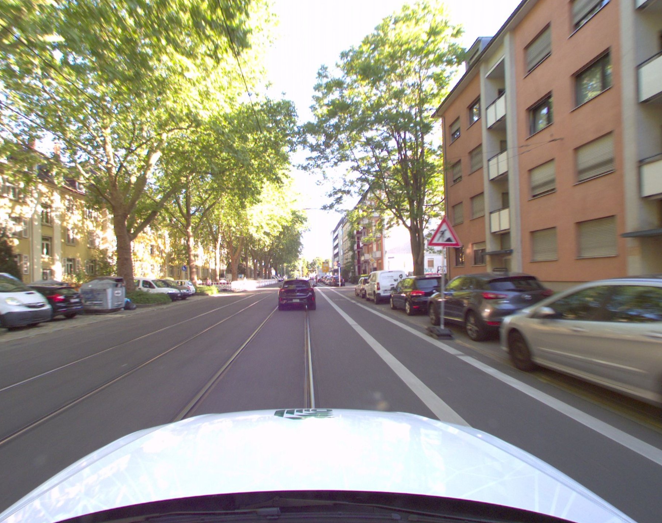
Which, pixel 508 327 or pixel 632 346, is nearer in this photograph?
pixel 632 346

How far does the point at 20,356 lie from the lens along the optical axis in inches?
274

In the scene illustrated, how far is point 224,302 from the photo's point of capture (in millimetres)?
21889

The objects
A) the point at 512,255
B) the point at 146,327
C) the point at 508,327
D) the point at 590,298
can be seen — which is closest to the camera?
the point at 590,298

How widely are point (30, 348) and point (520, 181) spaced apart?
20387 mm

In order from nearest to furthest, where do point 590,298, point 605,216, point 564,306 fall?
point 590,298 < point 564,306 < point 605,216

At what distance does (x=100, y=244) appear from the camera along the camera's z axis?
37.4 m

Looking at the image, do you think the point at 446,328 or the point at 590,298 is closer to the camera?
the point at 590,298

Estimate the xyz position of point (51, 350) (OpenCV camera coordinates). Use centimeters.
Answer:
(-642, 202, 749)

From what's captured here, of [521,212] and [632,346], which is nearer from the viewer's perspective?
[632,346]

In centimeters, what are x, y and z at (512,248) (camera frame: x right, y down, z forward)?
(888, -60, 1866)

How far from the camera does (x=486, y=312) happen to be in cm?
806

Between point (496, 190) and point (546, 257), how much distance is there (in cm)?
551

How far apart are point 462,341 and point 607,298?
13.5 ft

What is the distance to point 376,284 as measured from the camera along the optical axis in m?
19.2

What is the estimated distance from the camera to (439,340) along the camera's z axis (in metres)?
8.37

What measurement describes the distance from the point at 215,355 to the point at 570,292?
587cm

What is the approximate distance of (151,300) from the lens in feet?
66.1

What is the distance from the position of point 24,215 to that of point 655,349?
36595 mm

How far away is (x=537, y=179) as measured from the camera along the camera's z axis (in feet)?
57.5

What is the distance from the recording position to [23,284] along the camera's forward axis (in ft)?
38.8

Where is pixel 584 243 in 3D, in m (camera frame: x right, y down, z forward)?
(9.68, -0.63, 14.78)

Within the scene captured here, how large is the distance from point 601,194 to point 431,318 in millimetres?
8147
